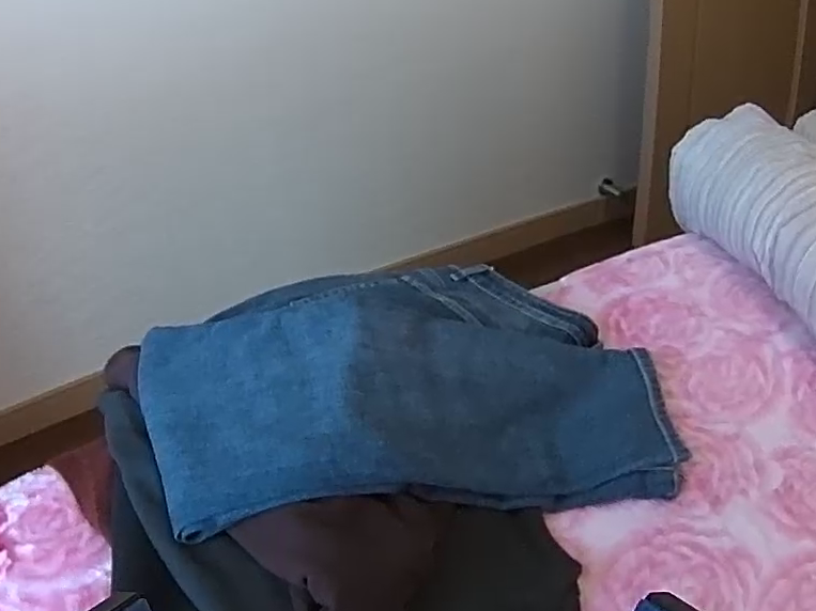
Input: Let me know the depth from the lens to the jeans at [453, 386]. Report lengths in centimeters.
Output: 60.7cm.
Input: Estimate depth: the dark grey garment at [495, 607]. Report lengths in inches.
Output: 19.7in.
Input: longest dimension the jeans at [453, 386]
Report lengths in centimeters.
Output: 41.7cm.
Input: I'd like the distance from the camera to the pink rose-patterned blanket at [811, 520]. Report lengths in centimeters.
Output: 52.4cm.
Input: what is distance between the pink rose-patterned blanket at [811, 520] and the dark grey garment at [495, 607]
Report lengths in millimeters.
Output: 246mm.
